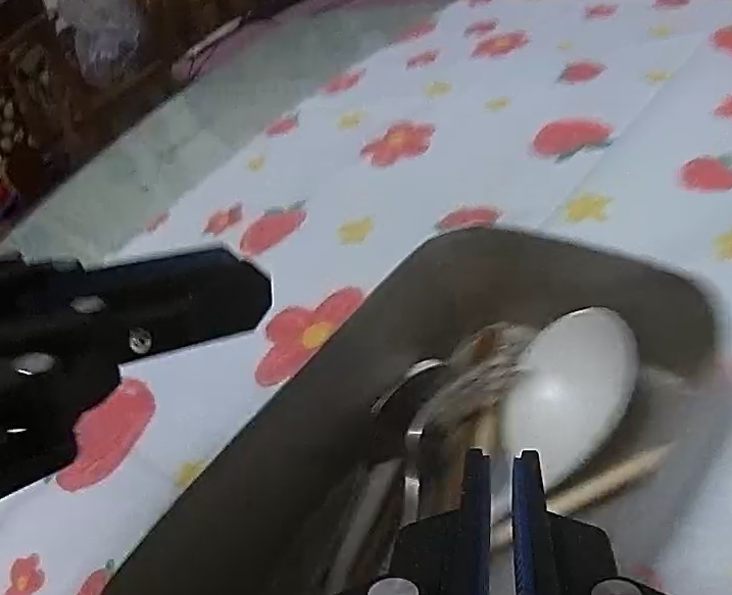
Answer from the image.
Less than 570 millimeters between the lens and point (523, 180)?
yes
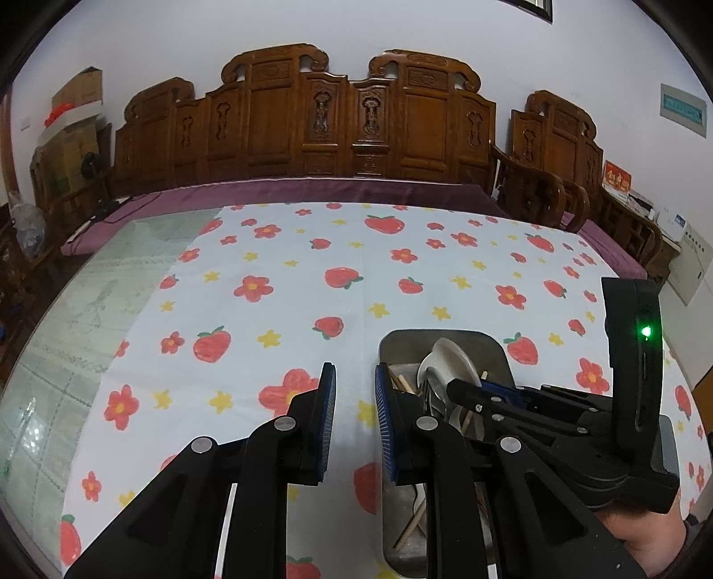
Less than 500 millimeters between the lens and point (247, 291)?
yes
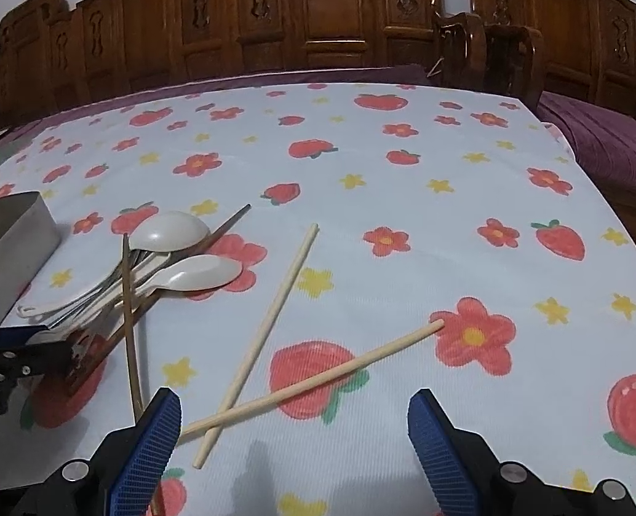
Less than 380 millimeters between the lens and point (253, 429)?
yes
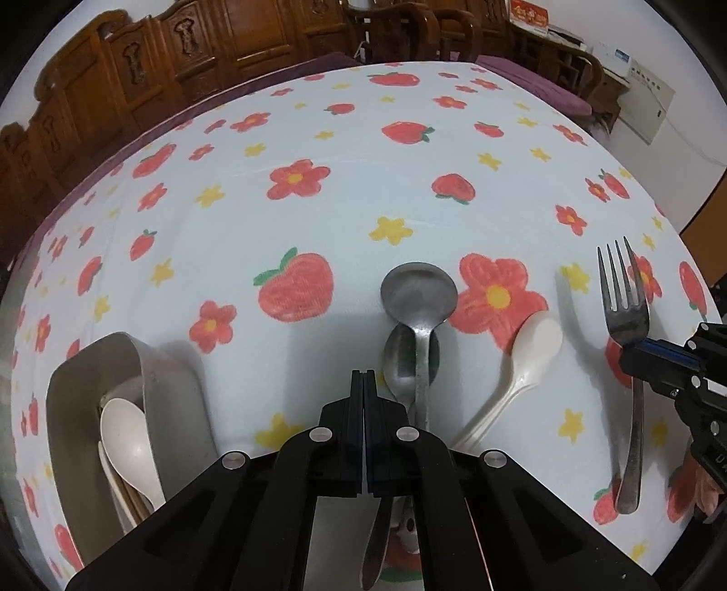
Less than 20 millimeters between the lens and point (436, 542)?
no
